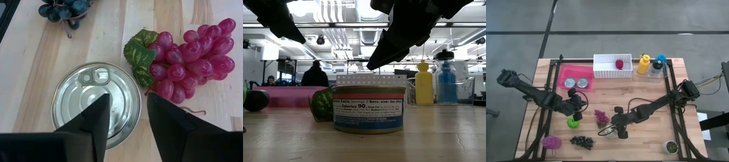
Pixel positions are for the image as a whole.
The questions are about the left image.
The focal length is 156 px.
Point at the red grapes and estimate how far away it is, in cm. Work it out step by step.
Location: (189, 57)
Endpoints: (149, 71), (227, 56)
Apparent span = √((227 − 149)² + (71 − 56)²) = 79 px
Physical span ≈ 7.5 cm
Depth = focal length × physical span ÷ apparent span = 156 × 7.5 ÷ 79 = 14.8 cm
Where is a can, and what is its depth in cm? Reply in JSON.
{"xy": [76, 98], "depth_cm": 15.3}
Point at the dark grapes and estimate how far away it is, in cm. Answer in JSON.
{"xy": [67, 4], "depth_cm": 20.8}
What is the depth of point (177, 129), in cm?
6.6
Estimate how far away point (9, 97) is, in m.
0.201
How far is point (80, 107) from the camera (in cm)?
15.0
